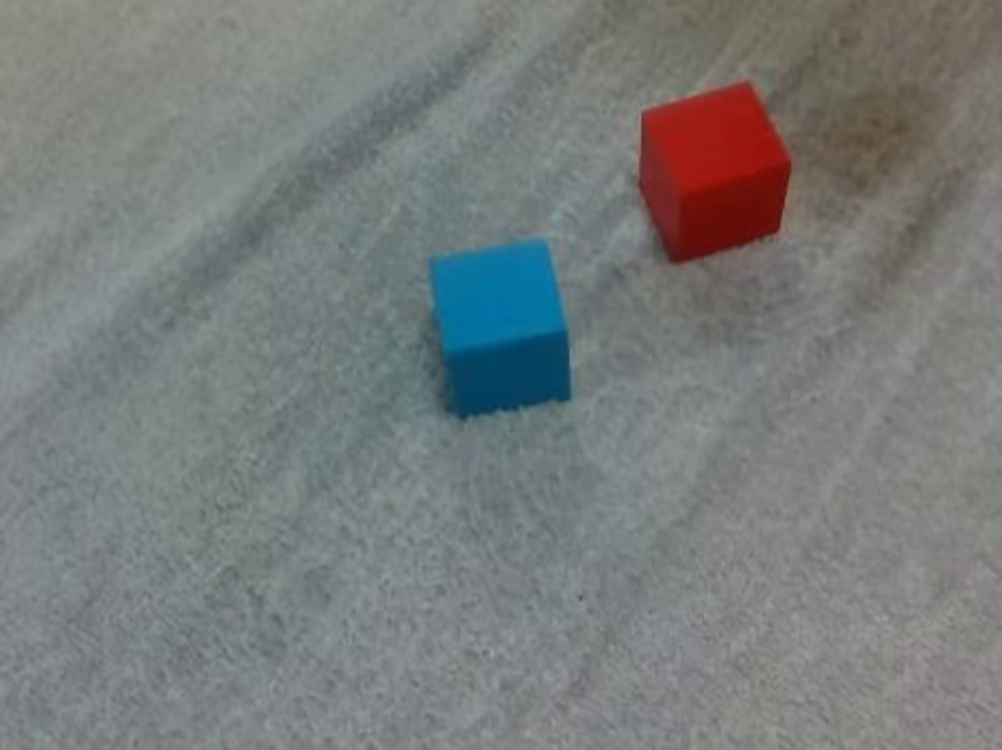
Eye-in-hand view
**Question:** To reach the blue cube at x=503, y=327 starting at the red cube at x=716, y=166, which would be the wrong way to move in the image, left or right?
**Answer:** right

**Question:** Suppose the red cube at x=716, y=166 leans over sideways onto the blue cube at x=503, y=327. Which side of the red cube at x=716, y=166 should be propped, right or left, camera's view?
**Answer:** left

